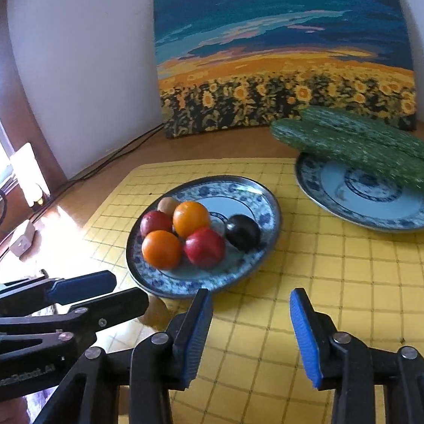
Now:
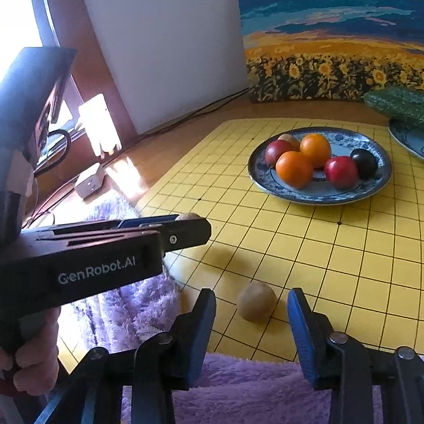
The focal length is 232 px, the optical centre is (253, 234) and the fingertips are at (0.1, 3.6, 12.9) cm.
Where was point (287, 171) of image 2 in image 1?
[151, 256]
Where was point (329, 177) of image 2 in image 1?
[194, 260]
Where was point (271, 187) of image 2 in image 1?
[145, 269]
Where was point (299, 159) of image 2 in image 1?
[162, 241]
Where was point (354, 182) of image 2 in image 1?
[221, 262]
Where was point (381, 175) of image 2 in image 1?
[266, 244]
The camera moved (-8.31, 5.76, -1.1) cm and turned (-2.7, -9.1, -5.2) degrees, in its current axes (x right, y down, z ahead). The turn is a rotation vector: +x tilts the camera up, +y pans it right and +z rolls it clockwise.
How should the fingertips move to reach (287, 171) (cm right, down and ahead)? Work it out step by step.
Same point in image 1: (151, 256)
Lens distortion: too large to triangulate
Depth ≈ 19.1 cm
Right of the camera ≈ 3.0 cm
Down from the camera ≈ -5.3 cm
Offset = (right, down, depth) − fingertips = (3.0, -5.3, 19.1) − (0.1, 3.6, 12.9) = (2.9, -8.9, 6.2) cm
Between the fingers? no
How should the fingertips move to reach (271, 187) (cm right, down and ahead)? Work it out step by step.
Same point in image 1: (145, 269)
Lens distortion: too large to triangulate
Depth ≈ 20.8 cm
Right of the camera = (x − centre x) × depth ÷ focal length = (271 − 253) × 20.8 ÷ 232 = 1.6 cm
Down from the camera = (y − centre y) × depth ÷ focal length = (187 − 234) × 20.8 ÷ 232 = -4.2 cm
Offset = (right, down, depth) − fingertips = (1.6, -4.2, 20.8) − (0.1, 3.6, 12.9) = (1.5, -7.8, 7.9) cm
Between the fingers? no
